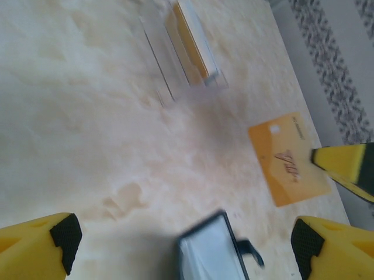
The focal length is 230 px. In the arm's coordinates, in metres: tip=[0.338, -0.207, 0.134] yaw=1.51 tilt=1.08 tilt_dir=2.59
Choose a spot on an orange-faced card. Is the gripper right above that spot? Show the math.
Orange-faced card: pixel (192, 41)
Going straight down, the gripper lands at: (80, 235)
Error right in the picture ≈ 0.053 m
Error up in the picture ≈ 0.187 m
Picture right, in the arm's axes = (cos(yaw), sin(yaw)) = (cos(1.51), sin(1.51)) = (0.061, 0.998)
Picture up, in the arm's axes = (-sin(yaw), cos(yaw)) = (-0.998, 0.061)
Move = error right × picture right + error up × picture up = 0.053 × (0.061, 0.998) + 0.187 × (-0.998, 0.061) = (-0.183, 0.064) m
Goal = tip + move = (0.338, -0.207) + (-0.183, 0.064) = (0.155, -0.143) m
Distance to move = √((-0.183)² + 0.064²) = 0.194 m
Lined up (within 0.02 m)? 0.194 ≥ 0.02, so no
